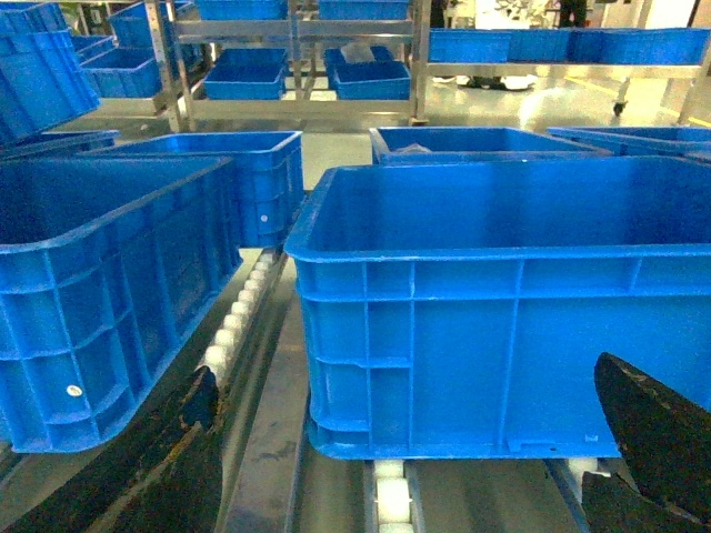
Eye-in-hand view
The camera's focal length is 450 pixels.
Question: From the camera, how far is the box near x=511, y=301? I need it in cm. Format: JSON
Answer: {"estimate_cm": 27.6}

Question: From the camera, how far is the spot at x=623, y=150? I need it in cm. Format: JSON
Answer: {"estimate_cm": 80.2}

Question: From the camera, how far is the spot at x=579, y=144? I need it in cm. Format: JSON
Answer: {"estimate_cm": 77.5}

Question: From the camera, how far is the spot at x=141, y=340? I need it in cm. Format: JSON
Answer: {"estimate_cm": 40.0}

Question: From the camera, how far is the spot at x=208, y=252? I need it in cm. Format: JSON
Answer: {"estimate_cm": 57.7}

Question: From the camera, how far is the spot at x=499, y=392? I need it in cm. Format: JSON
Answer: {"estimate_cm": 30.5}

